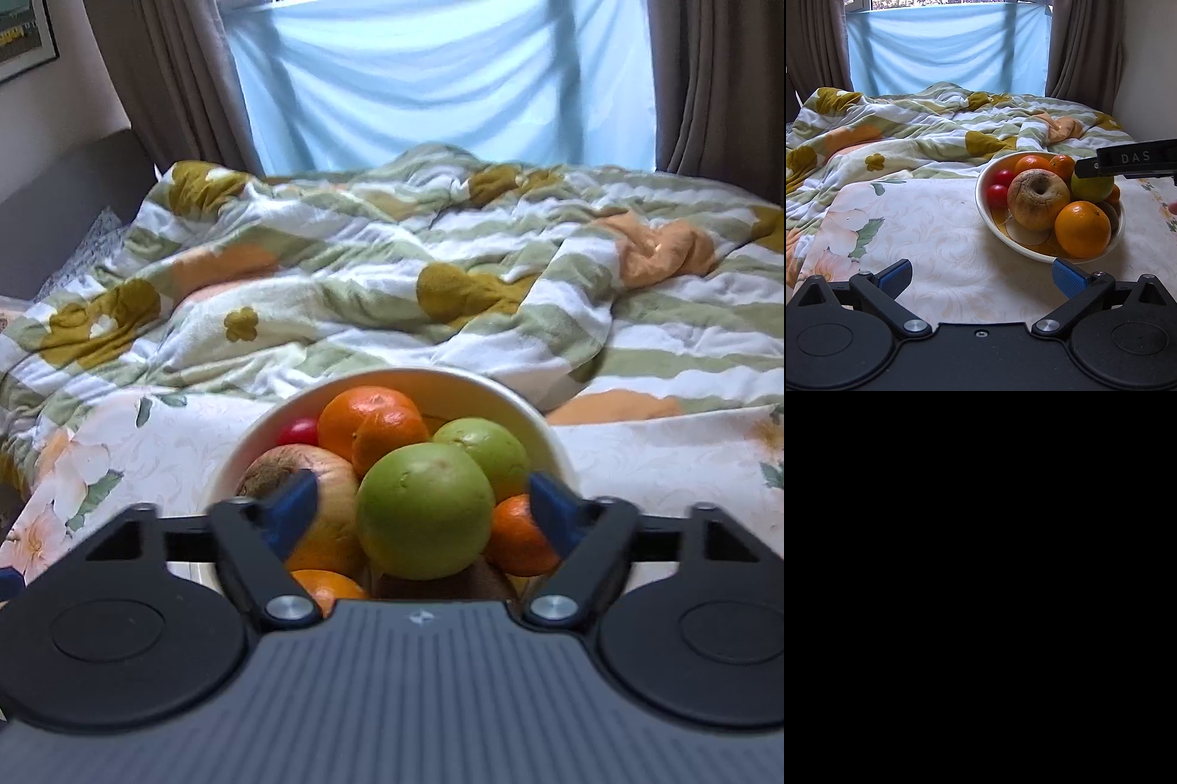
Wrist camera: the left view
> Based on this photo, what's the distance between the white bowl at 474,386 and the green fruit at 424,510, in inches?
4.6 in
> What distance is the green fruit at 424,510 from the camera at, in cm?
14.4 cm
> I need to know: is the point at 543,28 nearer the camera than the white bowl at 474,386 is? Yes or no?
no
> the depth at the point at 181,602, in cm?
5.6 cm
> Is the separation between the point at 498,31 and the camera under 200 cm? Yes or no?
yes
